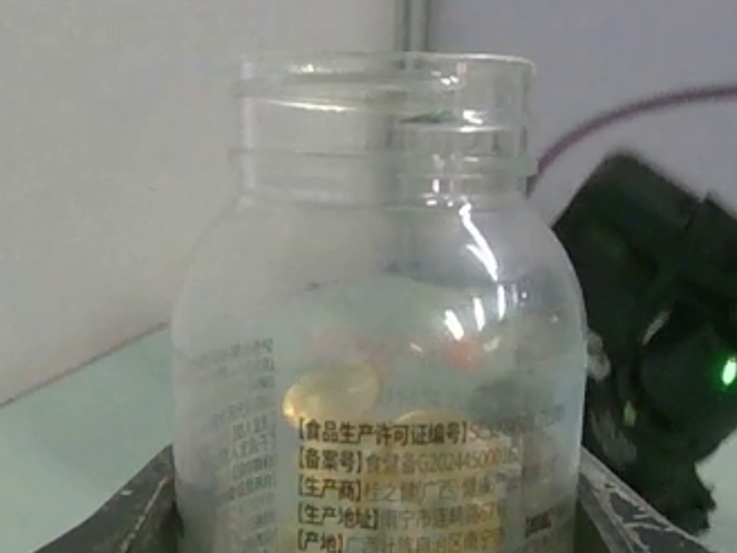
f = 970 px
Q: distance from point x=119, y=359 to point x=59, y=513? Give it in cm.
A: 17.1cm
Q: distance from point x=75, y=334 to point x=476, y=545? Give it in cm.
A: 69.6cm
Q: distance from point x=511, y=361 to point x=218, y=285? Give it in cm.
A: 3.3cm
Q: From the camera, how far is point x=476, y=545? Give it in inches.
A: 4.0in
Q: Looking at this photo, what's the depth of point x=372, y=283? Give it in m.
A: 0.100m
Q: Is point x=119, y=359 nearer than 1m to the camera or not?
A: Yes
